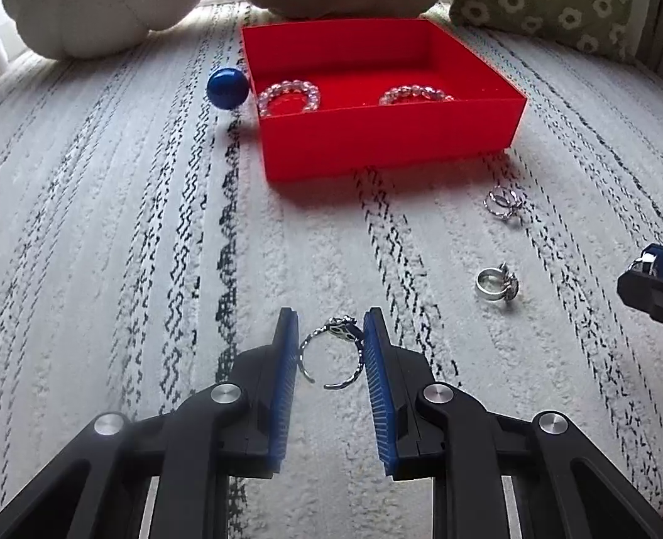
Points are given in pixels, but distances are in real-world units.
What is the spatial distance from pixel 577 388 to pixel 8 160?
1.605 ft

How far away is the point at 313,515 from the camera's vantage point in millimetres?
138

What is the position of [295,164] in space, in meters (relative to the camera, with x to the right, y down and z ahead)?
(-0.023, -0.067, 0.241)

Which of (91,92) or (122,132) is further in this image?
(91,92)

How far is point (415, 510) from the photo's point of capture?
140 mm

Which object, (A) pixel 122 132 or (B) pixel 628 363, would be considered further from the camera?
(A) pixel 122 132

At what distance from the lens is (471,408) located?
0.251 feet

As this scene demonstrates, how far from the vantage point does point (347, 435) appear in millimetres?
161

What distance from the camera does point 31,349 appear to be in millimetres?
171

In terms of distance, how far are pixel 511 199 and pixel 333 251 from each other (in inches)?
5.43

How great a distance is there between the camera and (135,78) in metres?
0.355

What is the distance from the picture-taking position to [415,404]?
0.081 m

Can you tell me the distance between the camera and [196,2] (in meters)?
0.412

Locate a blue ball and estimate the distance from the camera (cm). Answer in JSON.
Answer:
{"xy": [228, 89], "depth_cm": 25.9}

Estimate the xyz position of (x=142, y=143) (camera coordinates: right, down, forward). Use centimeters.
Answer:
(-15.6, -10.1, 27.9)

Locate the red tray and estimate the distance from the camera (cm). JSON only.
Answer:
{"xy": [388, 146], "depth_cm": 24.7}

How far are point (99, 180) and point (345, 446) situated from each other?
25.1cm

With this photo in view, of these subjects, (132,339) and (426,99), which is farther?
(426,99)

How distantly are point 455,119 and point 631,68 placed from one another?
58.6 cm

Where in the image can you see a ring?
(333, 355)
